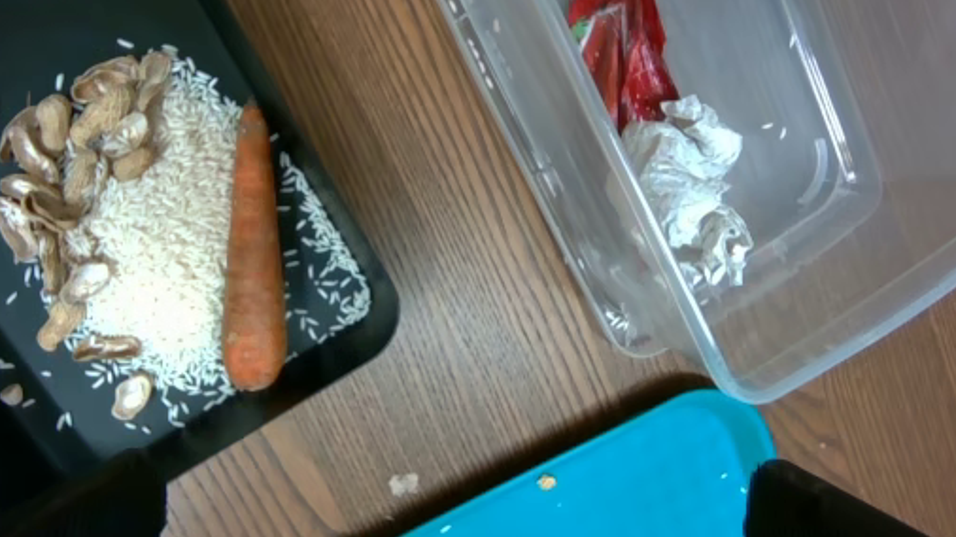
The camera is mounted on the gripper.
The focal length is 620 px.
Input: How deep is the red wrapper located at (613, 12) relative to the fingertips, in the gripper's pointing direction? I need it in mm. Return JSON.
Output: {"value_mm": 244}
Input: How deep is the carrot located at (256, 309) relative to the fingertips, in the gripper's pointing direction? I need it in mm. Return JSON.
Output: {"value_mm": 159}
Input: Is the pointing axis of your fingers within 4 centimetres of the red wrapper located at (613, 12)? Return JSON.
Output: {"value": false}
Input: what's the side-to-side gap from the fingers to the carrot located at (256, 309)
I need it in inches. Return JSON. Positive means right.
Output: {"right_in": -3.4}
